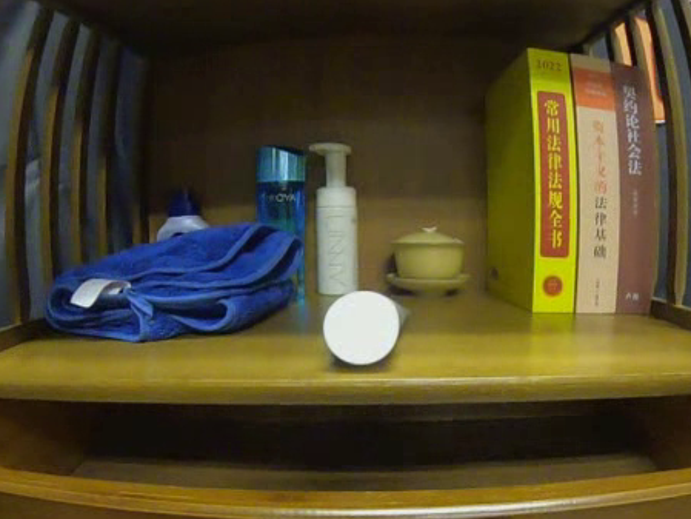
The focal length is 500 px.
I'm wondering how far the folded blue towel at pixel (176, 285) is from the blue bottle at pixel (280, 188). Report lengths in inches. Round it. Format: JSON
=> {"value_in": 8}
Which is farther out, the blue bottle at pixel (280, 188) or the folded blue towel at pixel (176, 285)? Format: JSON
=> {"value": "blue bottle"}
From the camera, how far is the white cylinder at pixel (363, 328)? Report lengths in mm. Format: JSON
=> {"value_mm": 229}
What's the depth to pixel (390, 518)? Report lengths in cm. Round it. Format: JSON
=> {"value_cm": 12}
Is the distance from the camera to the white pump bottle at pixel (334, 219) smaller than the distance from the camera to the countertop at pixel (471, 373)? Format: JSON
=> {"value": false}
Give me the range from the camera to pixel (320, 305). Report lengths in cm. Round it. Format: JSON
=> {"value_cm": 45}
